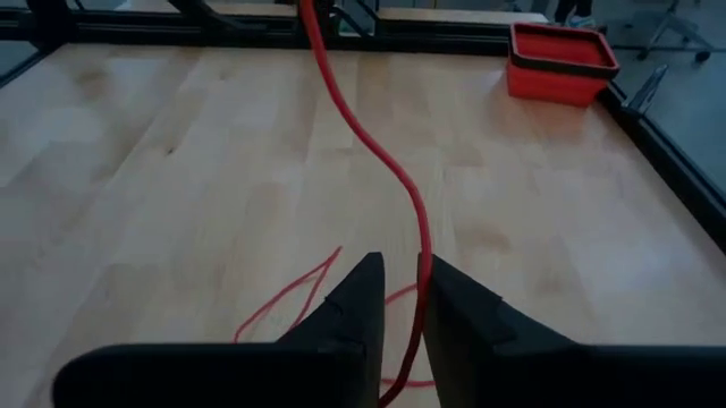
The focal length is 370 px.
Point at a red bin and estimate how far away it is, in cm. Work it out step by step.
Pixel: (563, 66)
Edge pixels: (508, 59), (618, 71)
Size in the image = sqrt((618 - 508)^2 + (71 - 59)^2) = 111 px
Real size ≈ 11.4 cm
Distance = focal length * real size / size in the image = 370 * 11.4 / 111 = 38.0 cm
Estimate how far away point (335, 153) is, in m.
0.357
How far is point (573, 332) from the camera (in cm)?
23.8
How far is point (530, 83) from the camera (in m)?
0.424
